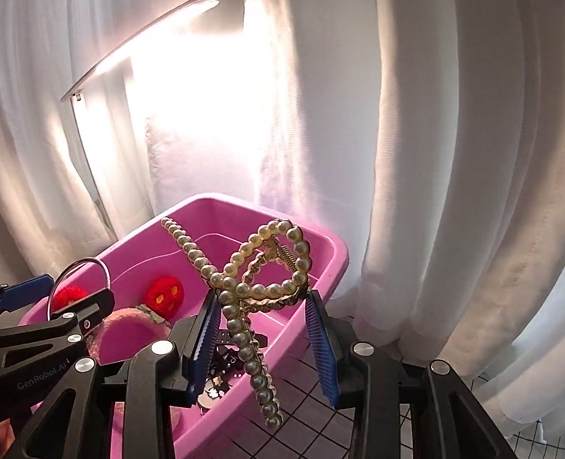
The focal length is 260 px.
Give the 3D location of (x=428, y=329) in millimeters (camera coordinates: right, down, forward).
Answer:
(198, 131, 296)

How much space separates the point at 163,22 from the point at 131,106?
0.264m

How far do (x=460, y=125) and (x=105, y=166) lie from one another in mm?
605

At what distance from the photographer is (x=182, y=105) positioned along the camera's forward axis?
0.331 m

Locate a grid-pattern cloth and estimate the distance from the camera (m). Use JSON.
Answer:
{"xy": [304, 438], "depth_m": 0.261}

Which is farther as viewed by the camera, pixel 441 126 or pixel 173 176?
pixel 173 176

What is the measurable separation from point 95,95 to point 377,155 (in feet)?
1.737

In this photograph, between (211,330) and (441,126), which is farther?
(441,126)

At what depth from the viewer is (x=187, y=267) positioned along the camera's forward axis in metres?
0.390

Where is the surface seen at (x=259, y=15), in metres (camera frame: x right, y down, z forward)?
(-0.017, -0.206, 0.191)

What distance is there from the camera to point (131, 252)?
11.94 inches

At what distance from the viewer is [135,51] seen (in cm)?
26.6

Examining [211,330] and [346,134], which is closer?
[211,330]

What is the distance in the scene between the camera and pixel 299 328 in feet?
0.658

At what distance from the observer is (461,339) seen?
23.3 cm

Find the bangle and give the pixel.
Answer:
[79,271]

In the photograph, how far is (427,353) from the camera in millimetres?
311

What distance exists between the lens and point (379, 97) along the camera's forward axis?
201 mm

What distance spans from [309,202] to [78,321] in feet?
0.824
